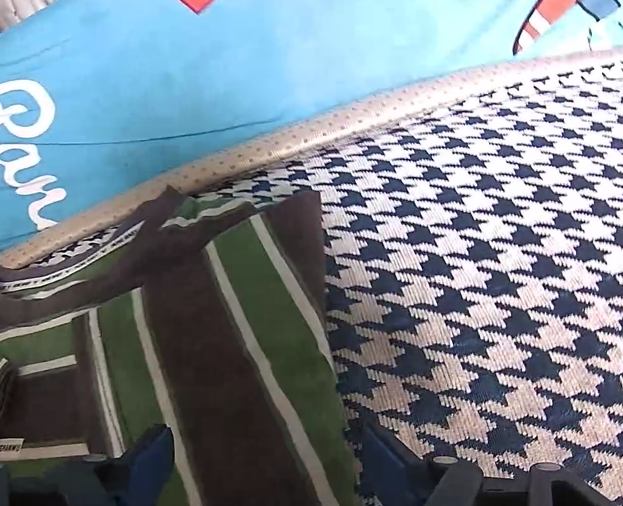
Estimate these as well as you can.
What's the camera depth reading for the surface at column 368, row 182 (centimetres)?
28.0 cm
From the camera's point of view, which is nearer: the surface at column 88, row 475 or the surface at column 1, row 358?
The surface at column 88, row 475
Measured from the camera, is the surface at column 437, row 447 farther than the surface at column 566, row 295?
No
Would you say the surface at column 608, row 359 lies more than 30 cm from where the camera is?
No
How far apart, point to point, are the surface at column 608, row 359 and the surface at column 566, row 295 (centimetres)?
3.6 cm
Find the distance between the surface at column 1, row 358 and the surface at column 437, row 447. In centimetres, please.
25.6 cm
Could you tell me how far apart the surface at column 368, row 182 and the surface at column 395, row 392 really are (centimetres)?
13.8 cm
